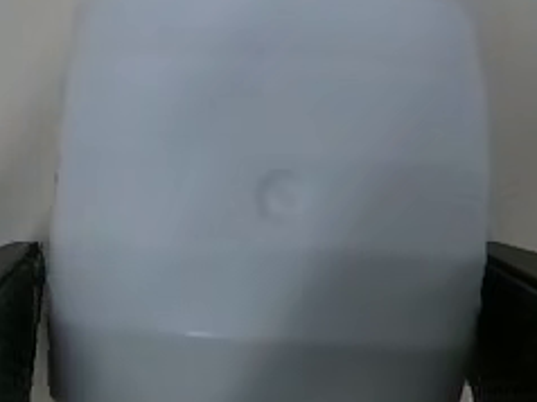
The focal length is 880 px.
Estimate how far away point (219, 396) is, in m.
0.08
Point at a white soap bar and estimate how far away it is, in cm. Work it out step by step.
Position in the image: (271, 215)
Edges: (60, 186), (487, 229)
Apparent size = √((487 - 60)² + (229 - 186)²) = 429 px
Physical size ≈ 4.2 cm
Depth = focal length × physical size / apparent size = 880 × 4.2 / 429 = 8.6 cm
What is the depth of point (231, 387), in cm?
8.1
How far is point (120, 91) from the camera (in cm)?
8.6
